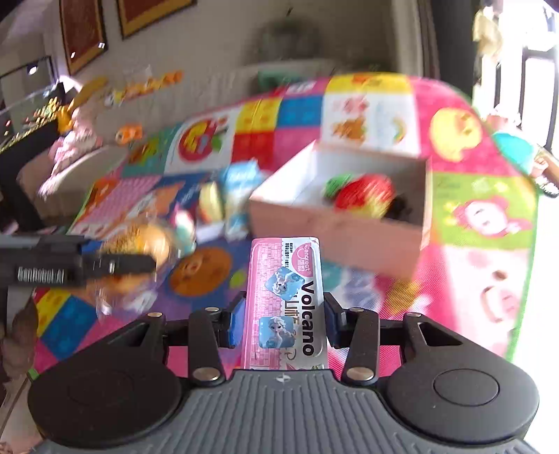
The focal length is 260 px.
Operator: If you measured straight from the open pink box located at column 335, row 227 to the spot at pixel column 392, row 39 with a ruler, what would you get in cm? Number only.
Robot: 82.8
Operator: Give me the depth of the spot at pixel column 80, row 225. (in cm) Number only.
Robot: 52.6
